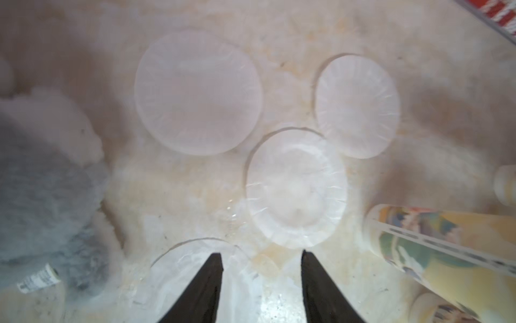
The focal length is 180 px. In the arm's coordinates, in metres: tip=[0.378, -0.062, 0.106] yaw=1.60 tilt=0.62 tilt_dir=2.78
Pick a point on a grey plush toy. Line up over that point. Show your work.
Grey plush toy: at (52, 166)
Going straight down, the gripper lands at: (237, 222)
Gap right in the picture ≈ -0.115 m
Gap up in the picture ≈ 0.047 m
Picture right, in the arm's axes = (cos(yaw), sin(yaw)) = (cos(1.60), sin(1.60)) = (-0.029, 1.000)
Picture up, in the arm's axes = (-sin(yaw), cos(yaw)) = (-1.000, -0.029)
Move = gap right × picture right + gap up × picture up = -0.115 × (-0.029, 1.000) + 0.047 × (-1.000, -0.029) = (-0.044, -0.116) m
New position = tip + move = (0.378, -0.062) + (-0.044, -0.116) = (0.334, -0.178) m
Distance to move = √((-0.044)² + (-0.116)²) = 0.124 m
Lined up before the move (within 0.02 m)? 0.124 ≥ 0.02, so no
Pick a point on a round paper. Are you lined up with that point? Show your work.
Round paper: at (199, 97)
Going straight down, the gripper lands at: (237, 222)
Gap right in the picture ≈ -0.039 m
Gap up in the picture ≈ 0.115 m
Picture right, in the arm's axes = (cos(yaw), sin(yaw)) = (cos(1.60), sin(1.60)) = (-0.029, 1.000)
Picture up, in the arm's axes = (-sin(yaw), cos(yaw)) = (-1.000, -0.029)
Move = gap right × picture right + gap up × picture up = -0.039 × (-0.029, 1.000) + 0.115 × (-1.000, -0.029) = (-0.114, -0.042) m
New position = tip + move = (0.378, -0.062) + (-0.114, -0.042) = (0.264, -0.104) m
Distance to move = √((-0.114)² + (-0.042)²) = 0.121 m
Lined up (within 0.02 m)? 0.121 ≥ 0.02, so no
